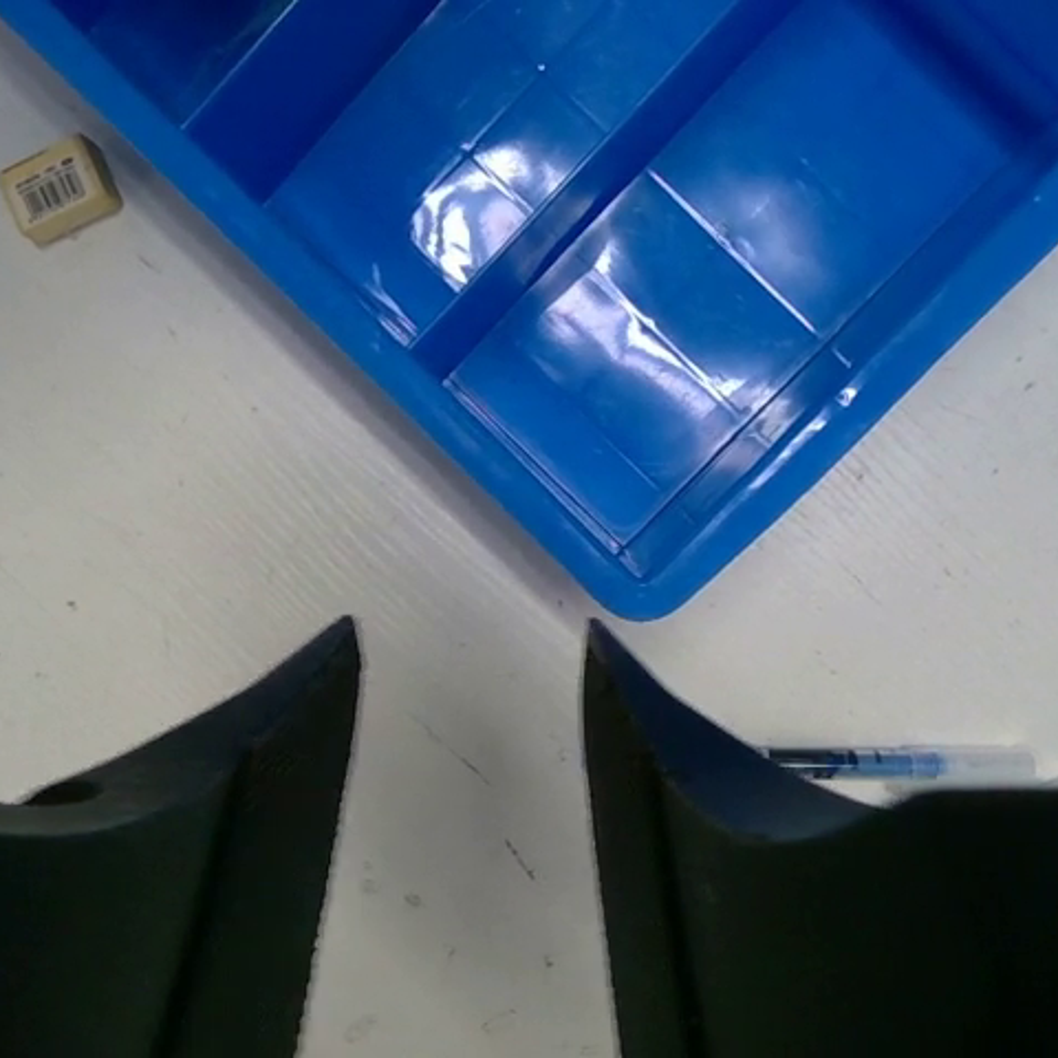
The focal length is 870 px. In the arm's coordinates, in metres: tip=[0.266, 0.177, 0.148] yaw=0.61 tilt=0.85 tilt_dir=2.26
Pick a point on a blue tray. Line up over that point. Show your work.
Blue tray: pixel (649, 247)
Going straight down, the gripper lands at: (523, 575)
Offset right in the picture: about 0.039 m
Offset up in the picture: about 0.103 m
Picture right, in the arm's axes = (cos(yaw), sin(yaw)) = (cos(0.61), sin(0.61)) = (0.820, 0.573)
Picture up, in the arm's axes = (-sin(yaw), cos(yaw)) = (-0.573, 0.820)
Move = offset right * picture right + offset up * picture up = 0.039 * (0.820, 0.573) + 0.103 * (-0.573, 0.820) = (-0.027, 0.107) m
New position = tip + move = (0.266, 0.177) + (-0.027, 0.107) = (0.239, 0.284) m
Length of the move = sqrt((-0.027)^2 + 0.107^2) = 0.110 m
Lined up before the move (within 0.02 m)? 0.110 >= 0.02, so no
